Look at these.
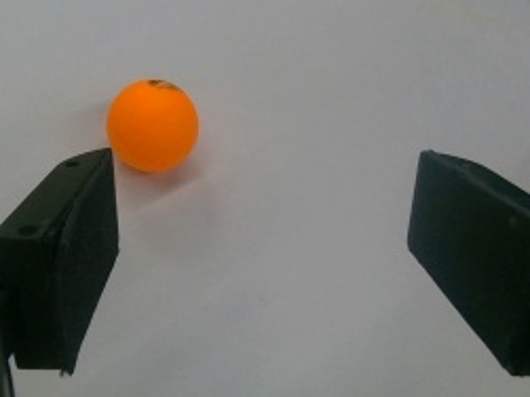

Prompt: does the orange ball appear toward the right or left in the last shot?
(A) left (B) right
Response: (A) left

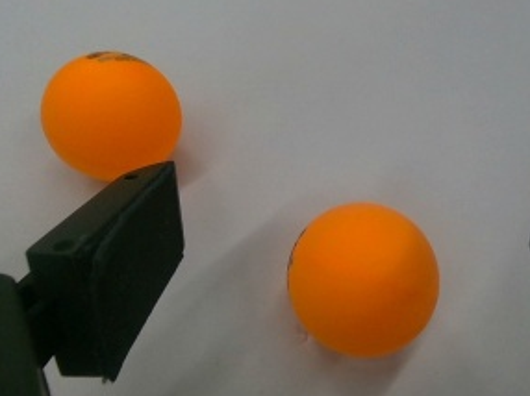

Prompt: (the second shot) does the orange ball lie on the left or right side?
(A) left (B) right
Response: (B) right

